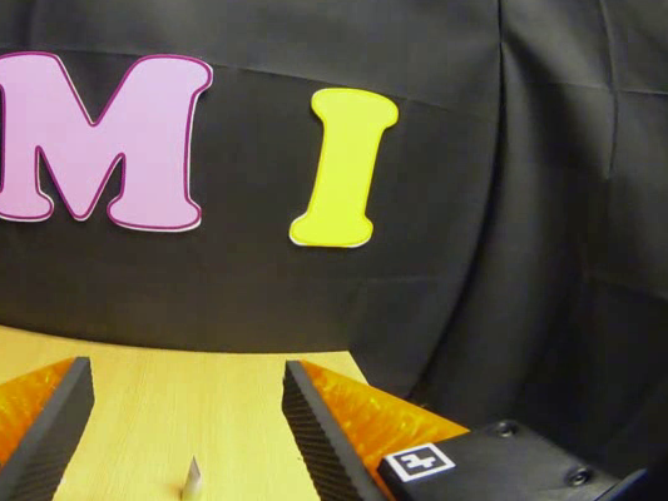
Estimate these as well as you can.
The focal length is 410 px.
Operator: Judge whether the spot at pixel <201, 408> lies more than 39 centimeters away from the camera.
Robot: yes
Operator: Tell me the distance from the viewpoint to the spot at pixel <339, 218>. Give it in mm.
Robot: 703 millimeters
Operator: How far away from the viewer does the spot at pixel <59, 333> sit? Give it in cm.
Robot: 64.3 centimeters
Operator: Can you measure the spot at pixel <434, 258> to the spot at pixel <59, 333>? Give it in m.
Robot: 0.772 meters
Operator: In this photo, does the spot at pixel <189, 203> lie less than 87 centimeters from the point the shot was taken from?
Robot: yes
